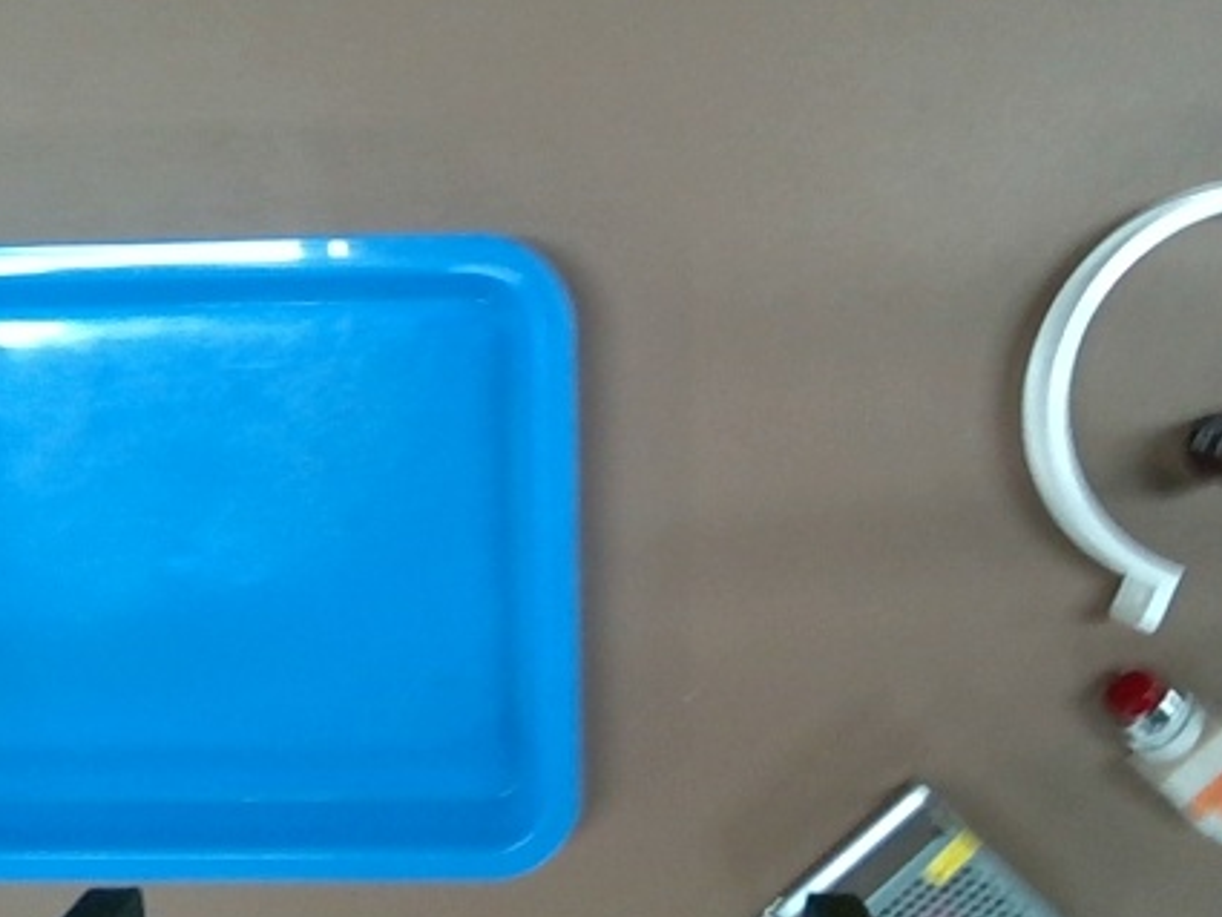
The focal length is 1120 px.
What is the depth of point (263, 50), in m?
0.43
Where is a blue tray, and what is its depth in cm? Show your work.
Location: (168, 550)
Endpoints: (141, 244), (153, 876)
Span in the image = √((153 - 141)² + (876 - 244)²) = 632 px
Real span ≈ 26.3 cm
Distance = focal length × real span / span in the image = 1120 × 26.3 / 632 = 46.6 cm
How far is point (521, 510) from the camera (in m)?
0.46
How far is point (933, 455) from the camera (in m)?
0.46
